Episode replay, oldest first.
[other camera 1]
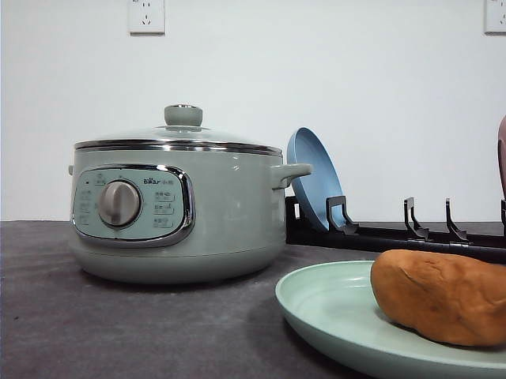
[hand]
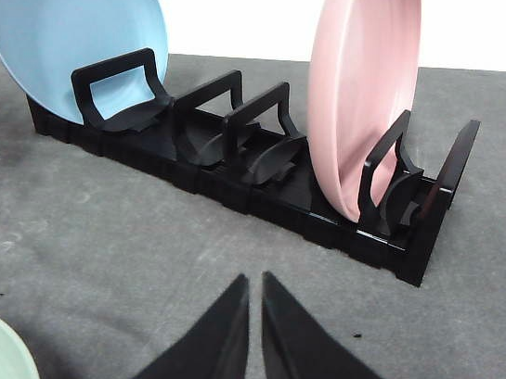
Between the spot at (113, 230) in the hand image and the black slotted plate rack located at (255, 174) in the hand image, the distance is 12 cm.
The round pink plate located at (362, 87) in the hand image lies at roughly 33 cm from the camera.
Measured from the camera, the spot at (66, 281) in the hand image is 28 cm away.
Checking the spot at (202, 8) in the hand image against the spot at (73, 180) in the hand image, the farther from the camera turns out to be the spot at (202, 8) in the hand image.
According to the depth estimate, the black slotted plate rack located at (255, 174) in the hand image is 35 cm from the camera.
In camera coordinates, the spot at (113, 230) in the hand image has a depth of 32 cm.
